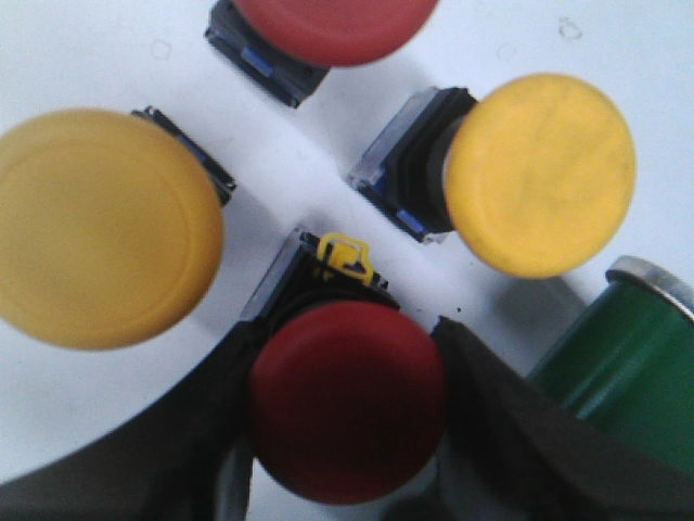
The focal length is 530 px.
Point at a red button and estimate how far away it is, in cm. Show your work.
Pixel: (348, 382)
Endpoints: (251, 402), (445, 402)
Apparent size = 445 - 251 = 194 px
Physical size: about 3.7 cm
Depth = focal length * physical size / apparent size = 530 * 3.7 / 194 = 10.1 cm
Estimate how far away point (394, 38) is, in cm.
8.9
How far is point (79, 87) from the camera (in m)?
0.144
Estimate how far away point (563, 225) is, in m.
0.100
